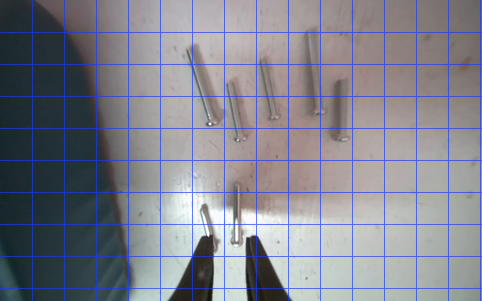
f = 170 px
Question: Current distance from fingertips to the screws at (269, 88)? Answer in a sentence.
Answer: The screws at (269, 88) is located 87mm from the end effector's fingertips.

